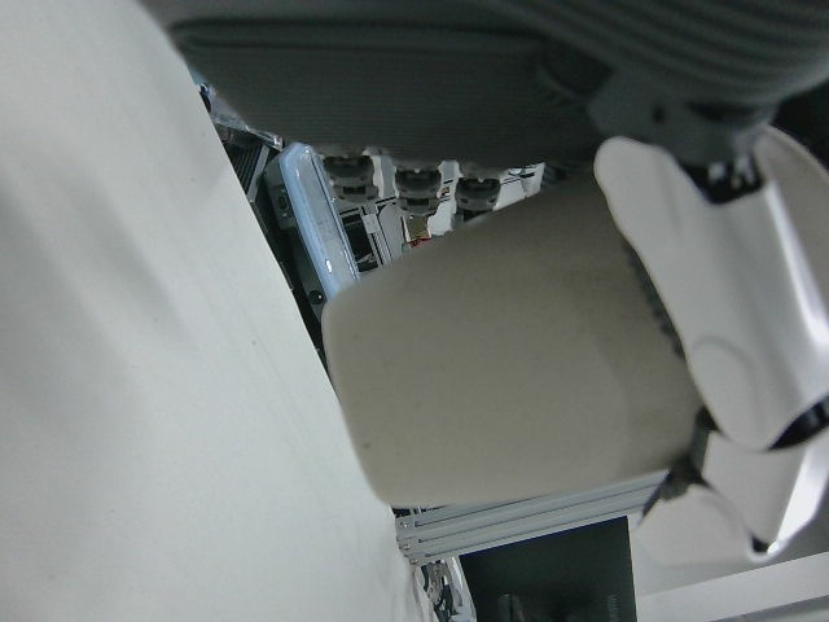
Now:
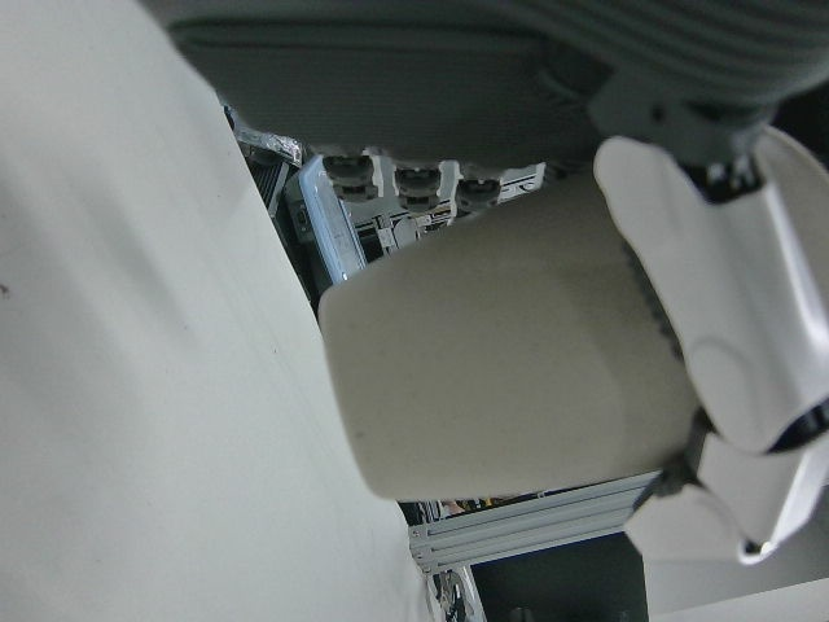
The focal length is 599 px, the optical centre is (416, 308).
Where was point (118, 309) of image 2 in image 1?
[78, 299]
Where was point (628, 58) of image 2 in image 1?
on the gripper
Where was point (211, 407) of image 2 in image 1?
[185, 403]
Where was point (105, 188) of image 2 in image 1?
[62, 169]
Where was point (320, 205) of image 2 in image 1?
[302, 190]
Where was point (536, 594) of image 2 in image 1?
[525, 581]
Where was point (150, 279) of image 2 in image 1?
[115, 267]
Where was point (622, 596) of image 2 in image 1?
[610, 582]
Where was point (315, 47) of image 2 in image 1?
on the gripper
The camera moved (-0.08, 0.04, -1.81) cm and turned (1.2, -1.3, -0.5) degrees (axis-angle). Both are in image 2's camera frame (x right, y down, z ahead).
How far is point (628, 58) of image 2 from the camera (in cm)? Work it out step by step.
Same point in image 1: it moves with the camera, so can't triangulate
Estimated depth ≈ 6.3 cm
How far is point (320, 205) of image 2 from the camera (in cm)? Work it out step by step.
Same point in image 1: (302, 190)
Lens distortion: small
Without the rotation = (302, 190) rotated by (-1.2, 1.3, 0.5) degrees = (317, 203)
Disparity in x = 317 − 320 = -3 px, too small to triangulate
Estimated depth ≈ 66.9 cm
